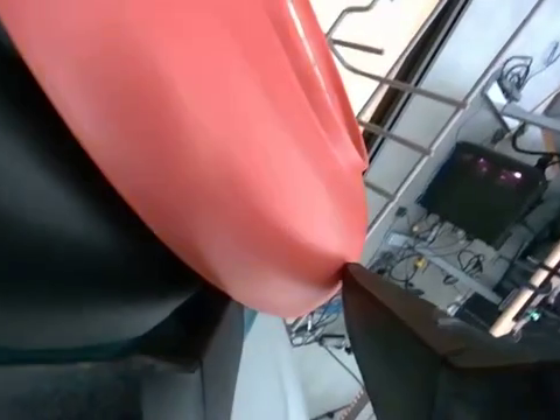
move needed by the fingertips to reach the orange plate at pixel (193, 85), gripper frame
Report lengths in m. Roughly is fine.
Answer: 0.02 to the left / 0.05 up / 0.03 back
